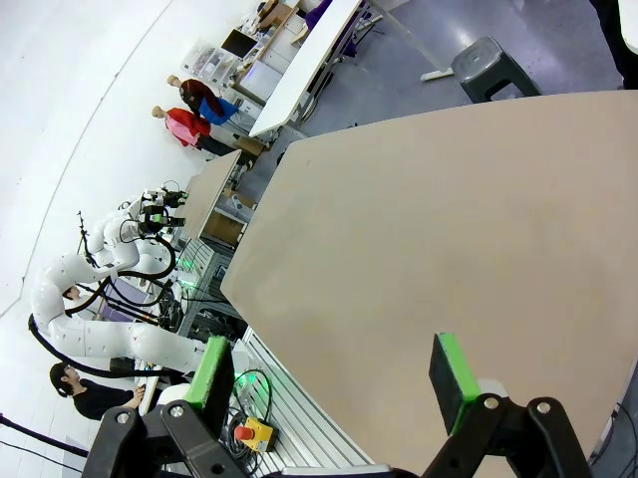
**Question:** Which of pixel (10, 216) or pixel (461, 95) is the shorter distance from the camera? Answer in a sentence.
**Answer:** Pixel (10, 216) and pixel (461, 95) differ in depth, and the closer of them is pixel (461, 95).

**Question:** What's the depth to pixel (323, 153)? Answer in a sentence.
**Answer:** The distance between the camera and pixel (323, 153) comes out to 3.3 feet.

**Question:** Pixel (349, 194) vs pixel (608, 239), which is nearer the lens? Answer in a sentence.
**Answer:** Of pixel (349, 194) and pixel (608, 239), the lower depth value goes to pixel (608, 239).

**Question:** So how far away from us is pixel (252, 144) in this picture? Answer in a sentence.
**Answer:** Pixel (252, 144) sits 17.3 feet from the camera.

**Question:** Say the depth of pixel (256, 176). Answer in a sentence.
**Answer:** The distance between the lens and pixel (256, 176) is 16.9 feet.

